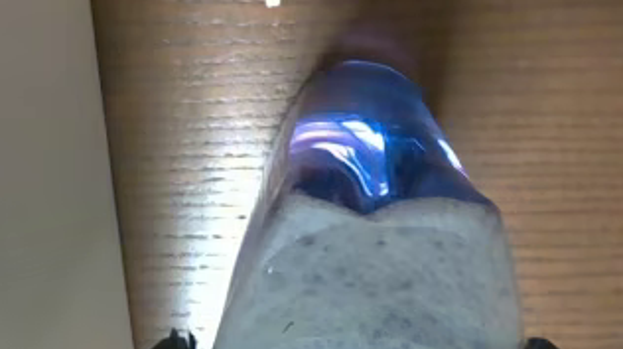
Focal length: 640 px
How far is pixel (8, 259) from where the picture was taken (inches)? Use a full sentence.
In camera coordinates, pixel (8, 259) has a depth of 5 in.
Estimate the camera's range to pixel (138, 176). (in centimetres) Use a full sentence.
From the viewpoint of this photo, pixel (138, 176) is 19 cm away.
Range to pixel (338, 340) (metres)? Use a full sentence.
The estimated depth of pixel (338, 340) from the camera is 0.08 m.
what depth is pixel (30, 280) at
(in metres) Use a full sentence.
Pixel (30, 280) lies at roughly 0.13 m from the camera.
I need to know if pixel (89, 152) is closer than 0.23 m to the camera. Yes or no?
Yes
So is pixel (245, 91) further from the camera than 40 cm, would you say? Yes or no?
No
